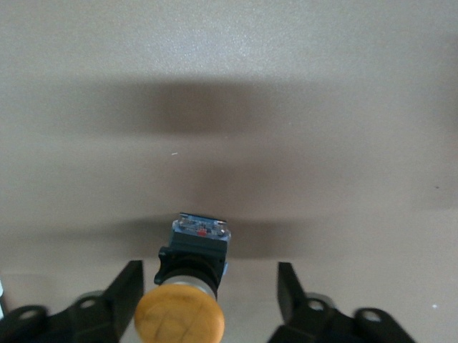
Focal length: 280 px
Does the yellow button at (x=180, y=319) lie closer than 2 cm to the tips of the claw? no
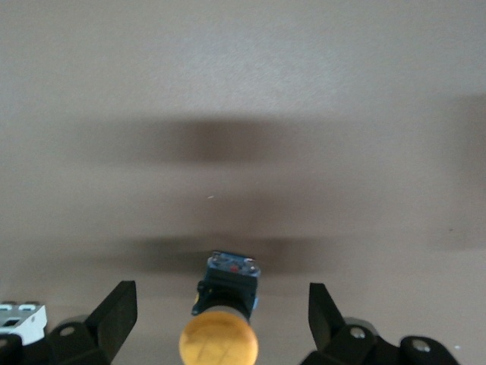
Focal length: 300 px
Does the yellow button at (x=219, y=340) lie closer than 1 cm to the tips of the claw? no
